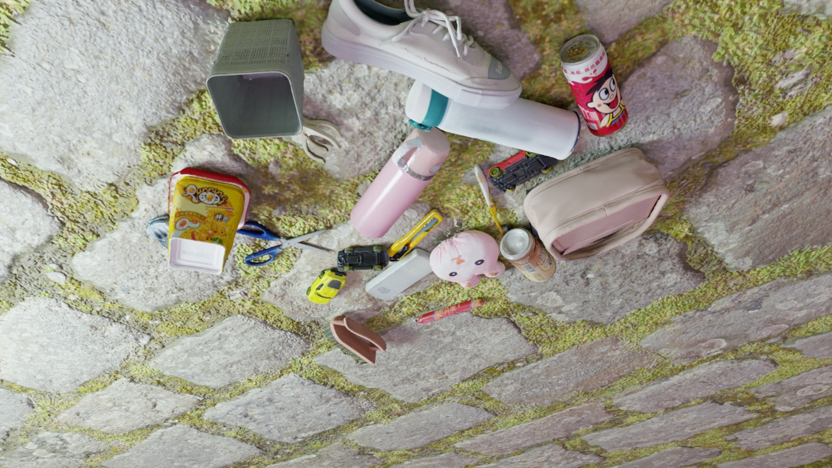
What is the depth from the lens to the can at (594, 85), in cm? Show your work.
Opposite edges: (575, 36), (611, 133)
True span parallel to the image plane ≈ 13.1 cm
Span in the image = √((611 - 575)² + (133 - 36)²) = 103 px
Focal length ≈ 600 px
Depth = focal length × true span / span in the image = 600 × 13.1 / 103 = 76.3 cm
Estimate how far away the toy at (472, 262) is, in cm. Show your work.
Opposite edges: (432, 271), (497, 243)
True span parallel to the image plane ≈ 12.4 cm
Span in the image = √((497 - 432)² + (271 - 243)²) = 71 px
Depth = focal length × true span / span in the image = 600 × 12.4 / 71 = 104.8 cm
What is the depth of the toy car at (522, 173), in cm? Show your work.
Opposite edges: (497, 188), (554, 158)
True span parallel to the image plane ≈ 9.5 cm
Span in the image = √((554 - 497)² + (188 - 158)²) = 64 px
Depth = focal length × true span / span in the image = 600 × 9.5 / 64 = 89.1 cm
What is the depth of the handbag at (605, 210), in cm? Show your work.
Opposite edges: (536, 233), (661, 176)
True span parallel to the image plane ≈ 21.5 cm
Span in the image = √((661 - 536)² + (233 - 176)²) = 137 px
Depth = focal length × true span / span in the image = 600 × 21.5 / 137 = 94.2 cm
